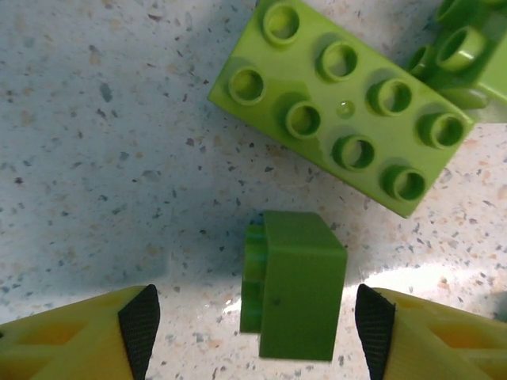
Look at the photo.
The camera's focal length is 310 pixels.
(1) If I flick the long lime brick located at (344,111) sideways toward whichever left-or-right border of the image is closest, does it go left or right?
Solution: Right
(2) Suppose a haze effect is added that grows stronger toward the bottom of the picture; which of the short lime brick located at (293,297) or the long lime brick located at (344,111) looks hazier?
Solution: The short lime brick
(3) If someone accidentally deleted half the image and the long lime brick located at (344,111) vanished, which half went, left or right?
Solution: Right
